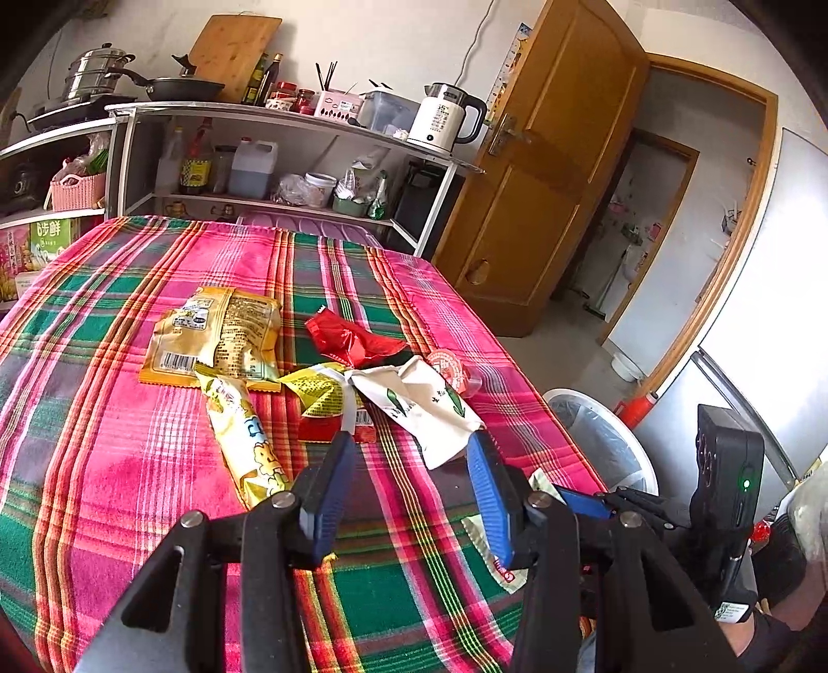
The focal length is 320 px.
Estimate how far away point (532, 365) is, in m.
1.555
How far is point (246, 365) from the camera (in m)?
0.202
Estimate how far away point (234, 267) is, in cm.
31.4
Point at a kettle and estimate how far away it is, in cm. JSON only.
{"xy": [441, 113], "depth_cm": 74.3}
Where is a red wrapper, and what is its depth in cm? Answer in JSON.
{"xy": [340, 339], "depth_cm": 25.8}
